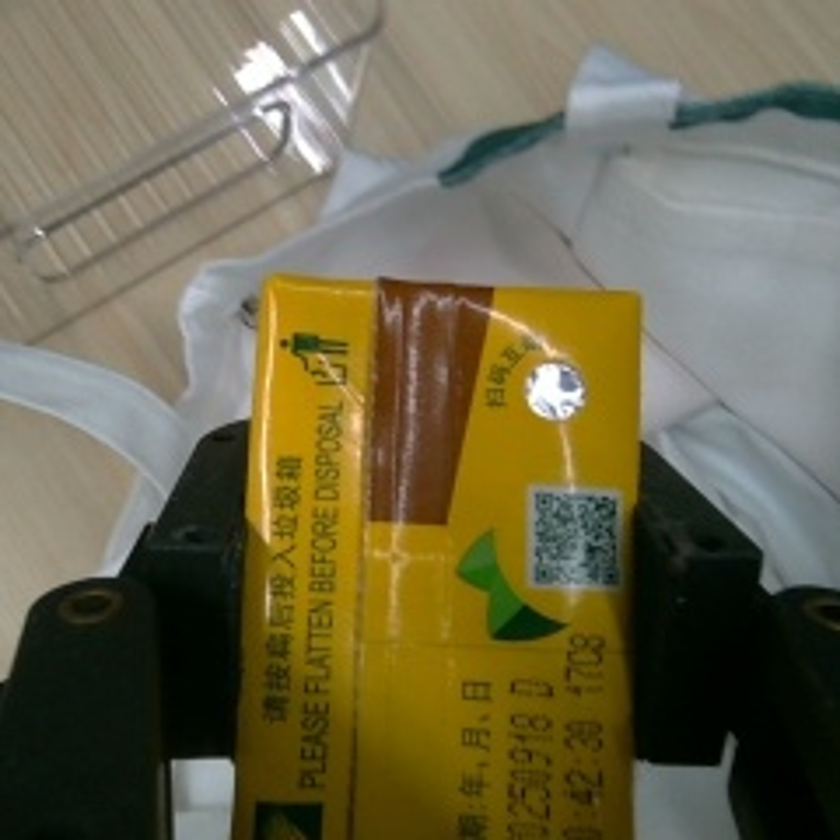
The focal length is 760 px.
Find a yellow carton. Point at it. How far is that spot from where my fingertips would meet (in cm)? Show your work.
Where the fingertips would meet: pixel (402, 464), depth ≈ 11.2 cm
Yellow carton: pixel (442, 484), depth ≈ 7.8 cm
Forward = object depth - fingertip depth = 7.8 - 11.2 = -3.4 cm
Right of the fingertips ≈ 0.1 cm
Down from the fingertips ≈ 0.0 cm
Distance = √(forward² + right² + down²) = √((-3.4)² + 0.1² + 0.0²) = 3.4 cm
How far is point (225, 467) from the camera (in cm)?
8.8
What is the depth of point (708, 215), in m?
0.202
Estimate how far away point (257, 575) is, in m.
0.078
